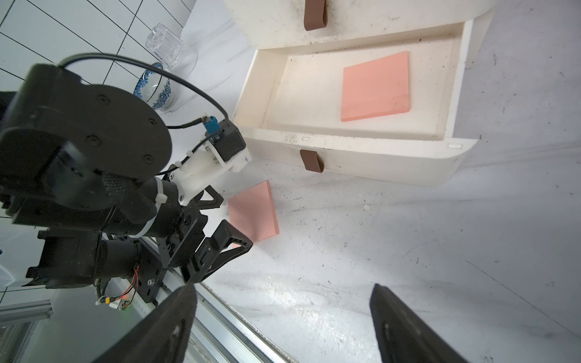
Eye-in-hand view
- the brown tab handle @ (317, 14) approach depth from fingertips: 0.172 m.
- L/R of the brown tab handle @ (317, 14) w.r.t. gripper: Right.
